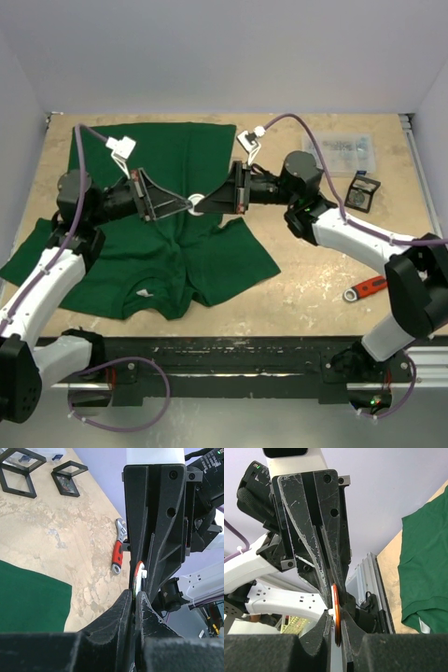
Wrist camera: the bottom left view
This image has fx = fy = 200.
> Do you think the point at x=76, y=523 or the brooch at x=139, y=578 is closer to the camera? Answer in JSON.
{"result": "brooch at x=139, y=578"}
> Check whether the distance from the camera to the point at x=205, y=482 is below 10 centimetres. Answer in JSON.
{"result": false}
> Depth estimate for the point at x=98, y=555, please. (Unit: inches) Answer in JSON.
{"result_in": 23.6}
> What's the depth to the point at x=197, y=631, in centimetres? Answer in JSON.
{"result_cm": 86.6}
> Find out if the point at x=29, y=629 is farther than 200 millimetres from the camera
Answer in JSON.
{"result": true}
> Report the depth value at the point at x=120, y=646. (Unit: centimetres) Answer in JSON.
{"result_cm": 6.5}
